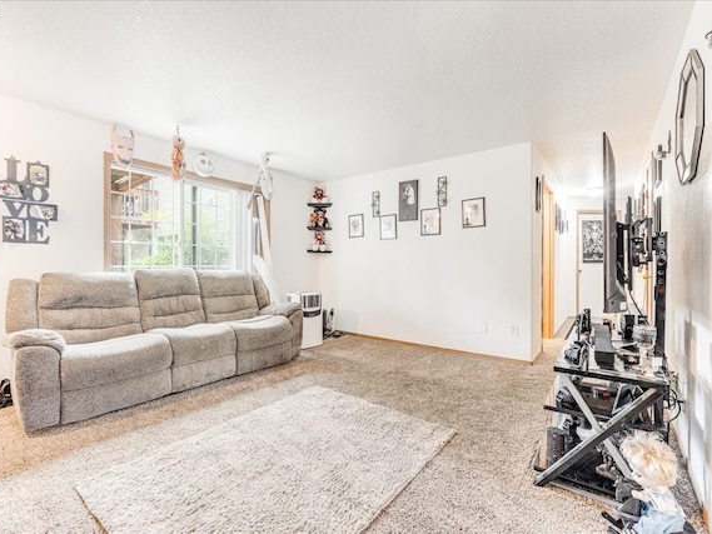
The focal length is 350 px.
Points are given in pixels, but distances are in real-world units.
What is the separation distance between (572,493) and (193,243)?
400 cm

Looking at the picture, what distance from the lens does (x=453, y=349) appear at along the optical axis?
420 cm

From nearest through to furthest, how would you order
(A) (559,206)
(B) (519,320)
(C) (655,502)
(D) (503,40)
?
(C) (655,502) < (D) (503,40) < (B) (519,320) < (A) (559,206)

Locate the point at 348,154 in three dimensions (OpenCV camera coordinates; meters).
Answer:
(-0.10, -1.33, 4.10)

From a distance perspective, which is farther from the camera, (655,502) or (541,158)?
(541,158)

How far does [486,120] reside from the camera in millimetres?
3143

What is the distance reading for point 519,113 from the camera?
9.78 ft

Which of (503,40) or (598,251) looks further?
(598,251)

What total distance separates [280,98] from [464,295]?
2.88 meters

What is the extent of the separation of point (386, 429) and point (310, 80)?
239 cm

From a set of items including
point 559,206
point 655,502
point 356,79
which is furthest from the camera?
point 559,206

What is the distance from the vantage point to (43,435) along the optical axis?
2021mm

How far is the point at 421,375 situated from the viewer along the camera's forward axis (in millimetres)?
3273

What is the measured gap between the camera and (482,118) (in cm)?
309

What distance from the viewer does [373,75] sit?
2377mm

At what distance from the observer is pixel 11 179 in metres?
2.66

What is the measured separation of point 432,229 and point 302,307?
6.13ft

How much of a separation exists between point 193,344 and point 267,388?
2.31 feet

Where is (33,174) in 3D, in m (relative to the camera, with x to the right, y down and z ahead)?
(-2.67, -0.77, 2.76)

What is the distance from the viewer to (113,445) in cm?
193

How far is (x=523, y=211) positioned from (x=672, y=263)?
4.79ft

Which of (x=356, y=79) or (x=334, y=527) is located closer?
(x=334, y=527)

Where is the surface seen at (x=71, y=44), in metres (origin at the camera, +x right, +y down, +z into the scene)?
(-1.68, -1.32, 1.99)
